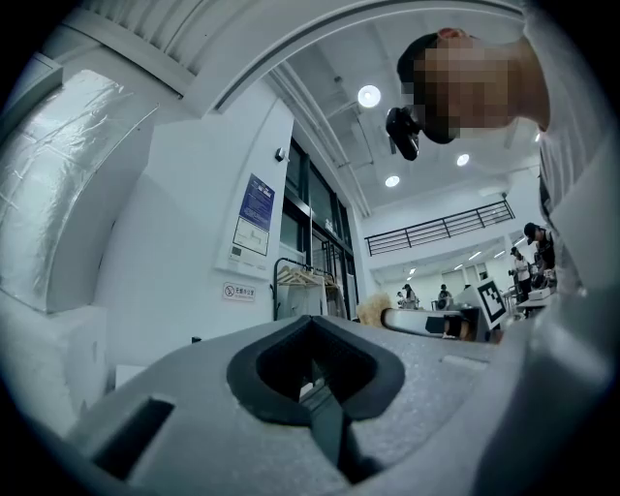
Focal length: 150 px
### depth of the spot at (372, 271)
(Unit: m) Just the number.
5.176

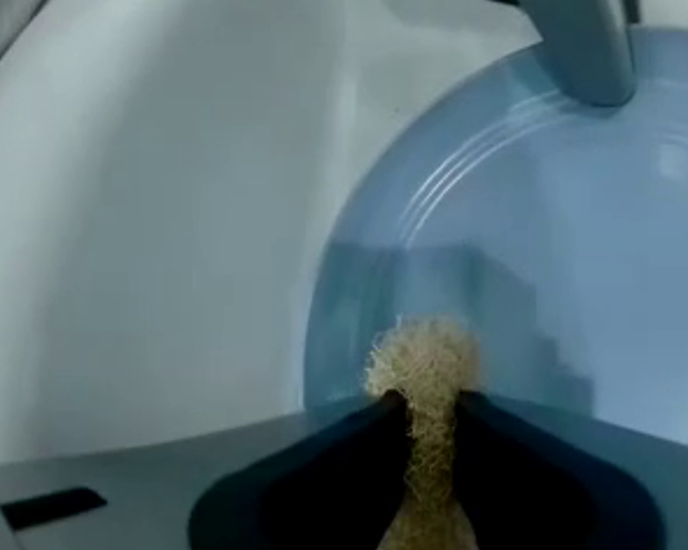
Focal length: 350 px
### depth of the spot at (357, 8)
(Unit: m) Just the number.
0.243

